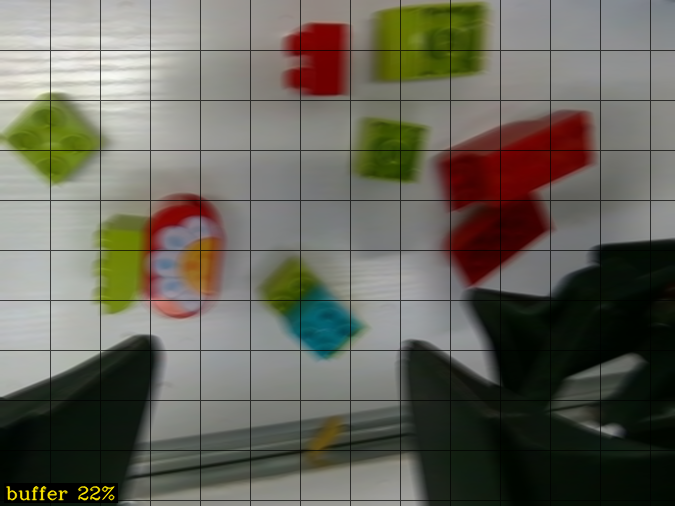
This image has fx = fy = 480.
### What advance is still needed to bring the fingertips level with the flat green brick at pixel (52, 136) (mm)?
119

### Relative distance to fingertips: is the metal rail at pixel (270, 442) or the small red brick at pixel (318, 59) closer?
small red brick

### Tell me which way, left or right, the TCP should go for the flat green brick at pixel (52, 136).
left

